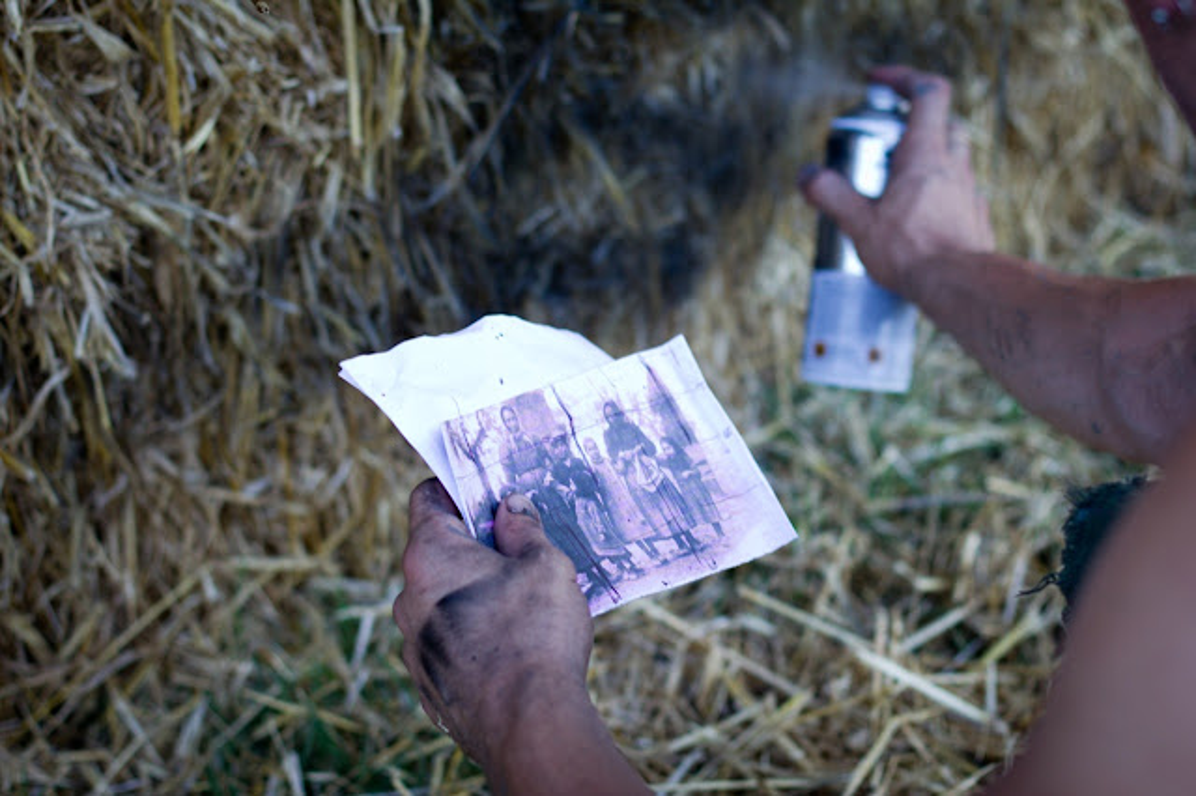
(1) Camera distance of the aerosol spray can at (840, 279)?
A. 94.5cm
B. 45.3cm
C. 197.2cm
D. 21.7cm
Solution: A.
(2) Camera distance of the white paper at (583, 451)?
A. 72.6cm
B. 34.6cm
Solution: A.
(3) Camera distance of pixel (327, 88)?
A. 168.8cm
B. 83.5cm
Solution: B.
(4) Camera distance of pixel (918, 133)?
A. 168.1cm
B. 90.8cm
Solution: B.
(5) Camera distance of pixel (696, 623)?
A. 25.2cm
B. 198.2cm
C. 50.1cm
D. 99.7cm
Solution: D.
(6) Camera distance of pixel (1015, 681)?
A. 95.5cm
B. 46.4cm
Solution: A.
